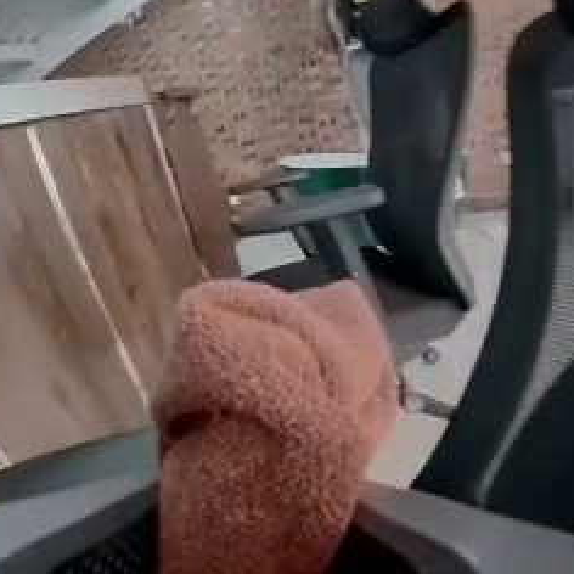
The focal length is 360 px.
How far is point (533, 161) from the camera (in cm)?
25.8
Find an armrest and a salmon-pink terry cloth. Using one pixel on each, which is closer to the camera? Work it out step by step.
Armrest: pixel (341, 205), depth ≈ 51.3 cm
Salmon-pink terry cloth: pixel (276, 402), depth ≈ 6.7 cm
Depths: 6.7 < 51.3
Closer: salmon-pink terry cloth
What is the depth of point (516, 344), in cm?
25.6
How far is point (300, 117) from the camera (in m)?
2.745
